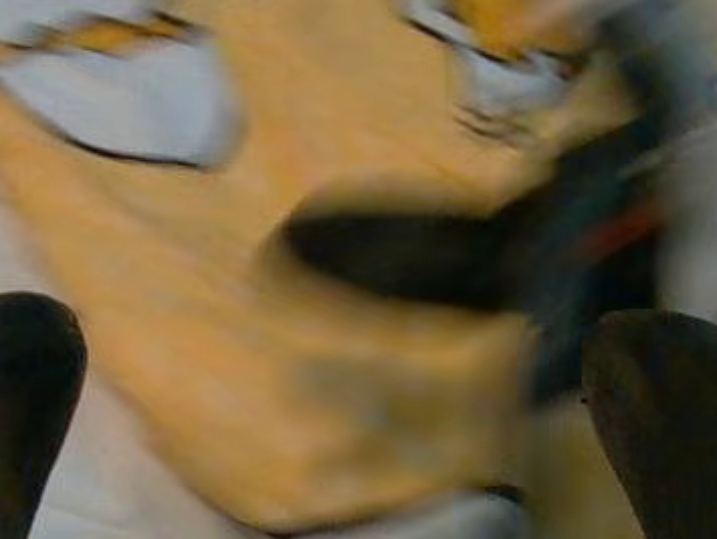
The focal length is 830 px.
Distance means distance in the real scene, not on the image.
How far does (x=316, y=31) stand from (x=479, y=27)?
0.329 feet

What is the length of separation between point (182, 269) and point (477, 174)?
0.508 ft

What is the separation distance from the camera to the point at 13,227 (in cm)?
32.7

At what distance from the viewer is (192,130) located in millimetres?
380

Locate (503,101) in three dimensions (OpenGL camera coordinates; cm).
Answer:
(7.6, 8.8, -44.4)

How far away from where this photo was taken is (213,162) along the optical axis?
1.198ft

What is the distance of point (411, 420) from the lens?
0.942 feet

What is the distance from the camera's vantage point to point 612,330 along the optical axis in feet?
0.34

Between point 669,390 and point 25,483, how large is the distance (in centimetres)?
6.8

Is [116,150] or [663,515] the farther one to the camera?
[116,150]

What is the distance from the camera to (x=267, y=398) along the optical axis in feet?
0.91

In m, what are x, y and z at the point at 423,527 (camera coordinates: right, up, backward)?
(0.020, -0.083, -0.267)

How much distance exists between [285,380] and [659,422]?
0.20m

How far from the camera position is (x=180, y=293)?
0.978ft

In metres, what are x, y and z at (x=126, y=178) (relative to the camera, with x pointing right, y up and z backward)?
(-0.099, 0.038, -0.341)

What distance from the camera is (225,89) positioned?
0.41m

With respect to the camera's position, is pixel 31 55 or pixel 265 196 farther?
pixel 31 55

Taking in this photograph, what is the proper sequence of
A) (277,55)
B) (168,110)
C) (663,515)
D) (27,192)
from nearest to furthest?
(663,515), (27,192), (168,110), (277,55)

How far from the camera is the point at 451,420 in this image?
292 mm

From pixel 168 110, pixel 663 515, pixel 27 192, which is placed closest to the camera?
pixel 663 515

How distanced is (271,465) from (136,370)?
56 millimetres
